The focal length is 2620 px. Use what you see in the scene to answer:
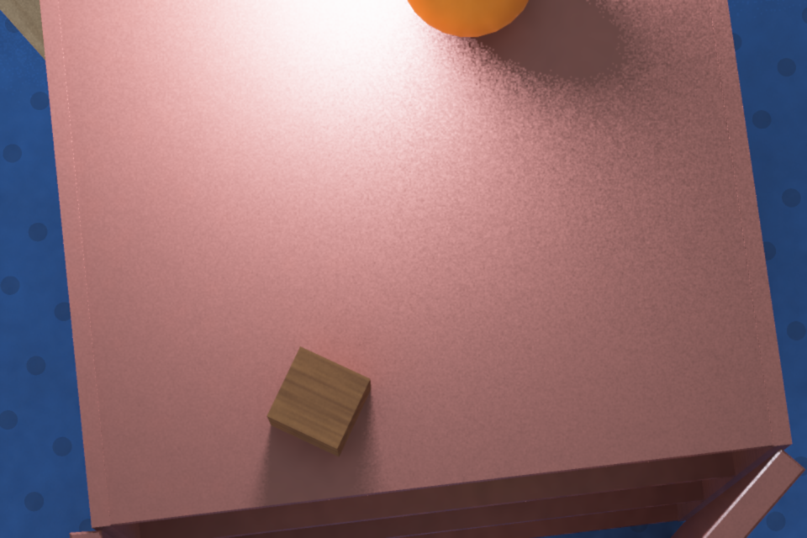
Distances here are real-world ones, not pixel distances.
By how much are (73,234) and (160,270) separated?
42mm

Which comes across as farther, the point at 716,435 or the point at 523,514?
the point at 523,514

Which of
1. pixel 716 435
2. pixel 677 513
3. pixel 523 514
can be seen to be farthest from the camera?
pixel 677 513

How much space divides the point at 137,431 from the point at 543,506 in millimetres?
330

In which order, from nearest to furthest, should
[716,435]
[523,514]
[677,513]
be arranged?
[716,435] → [523,514] → [677,513]

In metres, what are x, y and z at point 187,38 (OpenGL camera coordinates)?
(-0.097, 0.103, -1.173)

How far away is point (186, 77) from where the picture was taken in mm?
1170

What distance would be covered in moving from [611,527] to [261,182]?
459 mm

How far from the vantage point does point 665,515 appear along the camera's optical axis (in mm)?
1538

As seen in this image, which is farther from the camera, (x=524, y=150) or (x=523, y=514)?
(x=523, y=514)

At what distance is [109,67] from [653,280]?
0.853ft

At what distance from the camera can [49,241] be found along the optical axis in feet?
5.171

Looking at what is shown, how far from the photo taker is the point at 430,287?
1153 mm

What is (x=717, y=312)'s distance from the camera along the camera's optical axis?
115.1 centimetres

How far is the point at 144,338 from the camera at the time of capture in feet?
3.772

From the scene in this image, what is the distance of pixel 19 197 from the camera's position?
158.1 cm

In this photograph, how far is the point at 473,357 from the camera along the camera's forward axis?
1148 millimetres

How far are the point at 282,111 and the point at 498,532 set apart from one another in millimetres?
446

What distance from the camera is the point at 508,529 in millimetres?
1537

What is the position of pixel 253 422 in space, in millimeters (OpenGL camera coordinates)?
(-65, -67, -1143)

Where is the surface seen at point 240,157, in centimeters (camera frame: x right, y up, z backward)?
(-7.2, 4.9, -116.4)

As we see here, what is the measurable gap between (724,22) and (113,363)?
0.311m

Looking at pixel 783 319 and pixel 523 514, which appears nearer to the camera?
pixel 523 514
